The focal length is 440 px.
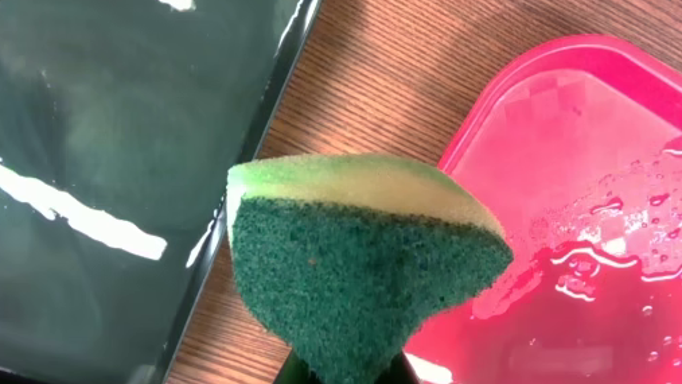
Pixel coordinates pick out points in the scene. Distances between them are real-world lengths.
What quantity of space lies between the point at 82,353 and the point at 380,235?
23.7cm

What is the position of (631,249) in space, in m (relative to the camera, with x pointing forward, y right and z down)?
(0.226, 0.154, 0.031)

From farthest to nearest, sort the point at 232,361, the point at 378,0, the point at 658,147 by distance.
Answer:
the point at 232,361, the point at 658,147, the point at 378,0

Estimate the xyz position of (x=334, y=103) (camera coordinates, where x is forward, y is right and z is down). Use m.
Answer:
(0.197, -0.003, -0.040)

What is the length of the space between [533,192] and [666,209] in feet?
0.239

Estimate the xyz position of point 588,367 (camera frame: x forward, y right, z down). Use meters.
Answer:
(0.254, 0.147, 0.104)

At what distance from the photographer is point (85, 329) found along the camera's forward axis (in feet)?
0.759

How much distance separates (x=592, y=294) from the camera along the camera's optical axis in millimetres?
235

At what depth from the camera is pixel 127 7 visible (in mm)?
178

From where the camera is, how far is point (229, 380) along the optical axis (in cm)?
25.1

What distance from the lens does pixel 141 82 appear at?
0.618ft

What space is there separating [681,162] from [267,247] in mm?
229

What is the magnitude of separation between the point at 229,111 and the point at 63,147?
0.251ft

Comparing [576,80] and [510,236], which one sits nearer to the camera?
[576,80]

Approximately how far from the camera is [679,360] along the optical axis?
0.255 metres

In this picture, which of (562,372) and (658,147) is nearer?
(658,147)

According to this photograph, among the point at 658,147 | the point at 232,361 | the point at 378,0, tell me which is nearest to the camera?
the point at 378,0

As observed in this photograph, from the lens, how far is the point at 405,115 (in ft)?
0.655

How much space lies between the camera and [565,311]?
23.9 centimetres

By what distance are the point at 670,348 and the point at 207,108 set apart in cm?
29.0

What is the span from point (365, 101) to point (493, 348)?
0.517 ft

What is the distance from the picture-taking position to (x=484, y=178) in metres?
0.209

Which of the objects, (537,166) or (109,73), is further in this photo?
(537,166)
